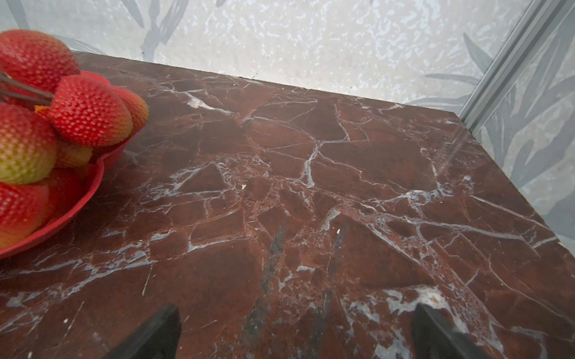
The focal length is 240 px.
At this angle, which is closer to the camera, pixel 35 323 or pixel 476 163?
pixel 35 323

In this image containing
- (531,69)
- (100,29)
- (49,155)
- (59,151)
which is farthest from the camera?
(100,29)

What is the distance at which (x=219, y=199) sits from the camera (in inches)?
8.99

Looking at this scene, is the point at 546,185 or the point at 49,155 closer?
the point at 49,155

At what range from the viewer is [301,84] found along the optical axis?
0.446 meters

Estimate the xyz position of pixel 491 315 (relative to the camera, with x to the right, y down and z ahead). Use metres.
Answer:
(0.162, 0.101, 0.183)

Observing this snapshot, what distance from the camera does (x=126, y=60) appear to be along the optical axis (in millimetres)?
401

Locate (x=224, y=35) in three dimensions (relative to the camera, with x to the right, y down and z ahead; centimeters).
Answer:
(-10.6, -22.9, 40.4)

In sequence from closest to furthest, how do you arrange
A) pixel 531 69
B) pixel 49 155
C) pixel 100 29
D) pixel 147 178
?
pixel 49 155 < pixel 147 178 < pixel 531 69 < pixel 100 29

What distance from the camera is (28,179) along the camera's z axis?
0.123 metres

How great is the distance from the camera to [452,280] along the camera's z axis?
0.200 metres

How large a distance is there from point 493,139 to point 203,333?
1.694ft

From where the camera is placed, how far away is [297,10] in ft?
1.227

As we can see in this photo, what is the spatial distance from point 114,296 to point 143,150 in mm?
147

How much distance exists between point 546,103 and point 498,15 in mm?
145

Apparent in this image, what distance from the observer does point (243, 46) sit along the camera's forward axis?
1.350 feet

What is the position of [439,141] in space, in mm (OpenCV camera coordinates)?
(231, -53, 351)

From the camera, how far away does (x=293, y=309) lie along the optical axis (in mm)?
169

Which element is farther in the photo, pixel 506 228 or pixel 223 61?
pixel 223 61

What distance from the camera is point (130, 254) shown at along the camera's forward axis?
0.596 feet

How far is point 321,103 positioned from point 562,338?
13.78 inches

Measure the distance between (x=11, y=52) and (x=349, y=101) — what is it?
0.376 meters

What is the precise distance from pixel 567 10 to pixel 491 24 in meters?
0.080
